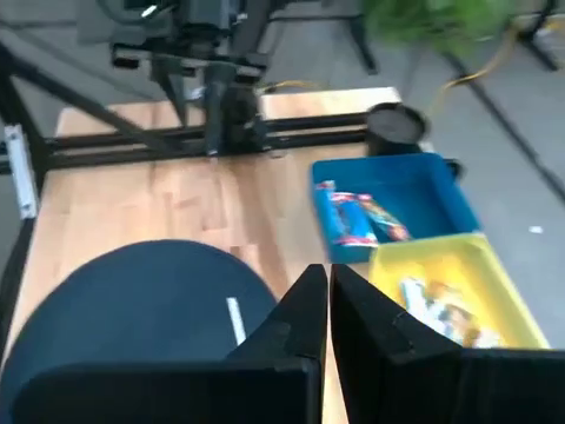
the spot at (x=446, y=209) distance from viewpoint: 0.693 m.
nearest to cam (the spot at (x=138, y=231)|the spot at (x=530, y=67)): The spot at (x=138, y=231).
the spot at (x=560, y=105) rearward offset from the spot at (x=253, y=173): 1.666 m.
nearer item, the spot at (x=24, y=67) vs the spot at (x=356, y=405): The spot at (x=356, y=405).
the spot at (x=560, y=105) → the spot at (x=446, y=209) length: 2.383 m.
